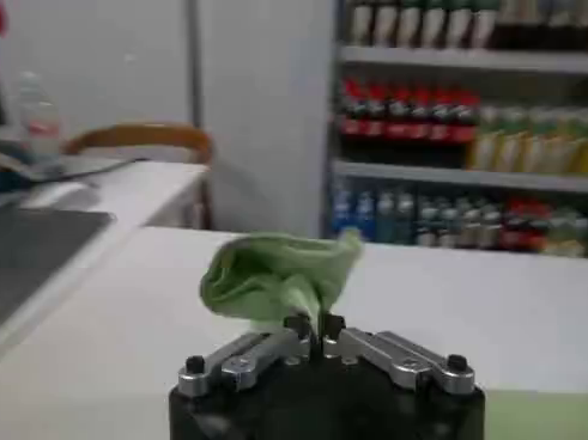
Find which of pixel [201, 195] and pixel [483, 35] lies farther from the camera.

pixel [201, 195]

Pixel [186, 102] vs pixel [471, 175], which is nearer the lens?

pixel [471, 175]

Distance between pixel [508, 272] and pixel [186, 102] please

about 5.5 ft

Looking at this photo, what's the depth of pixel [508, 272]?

about 1.9 ft

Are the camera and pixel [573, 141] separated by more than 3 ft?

yep

